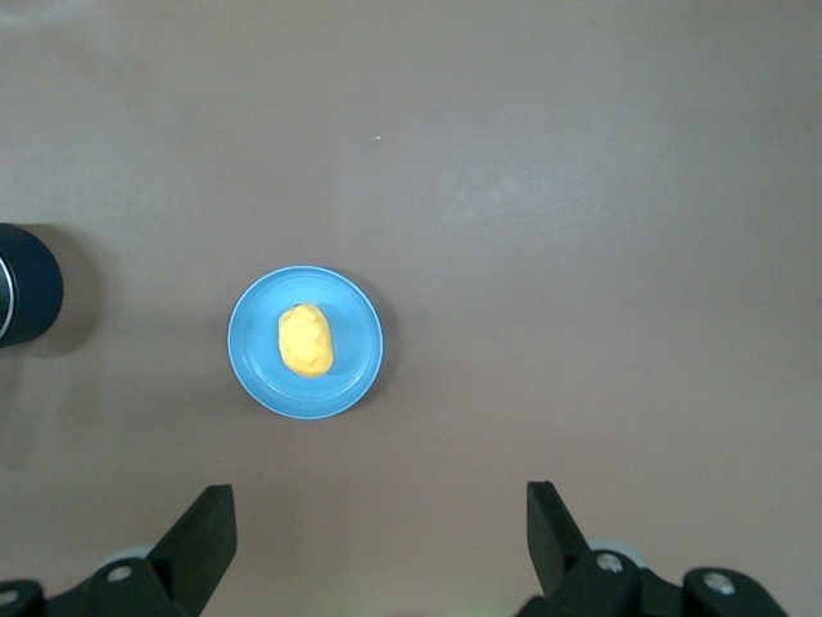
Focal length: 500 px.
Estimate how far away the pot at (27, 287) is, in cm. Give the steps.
Real span ≈ 13.3 cm
Opposite edges: (31, 234), (31, 339)
Span in the image = 339 − 234 = 105 px
Depth = focal length × real span / span in the image = 500 × 13.3 / 105 = 63.3 cm
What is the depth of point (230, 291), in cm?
64.3
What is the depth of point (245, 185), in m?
0.625
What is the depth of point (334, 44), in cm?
59.9
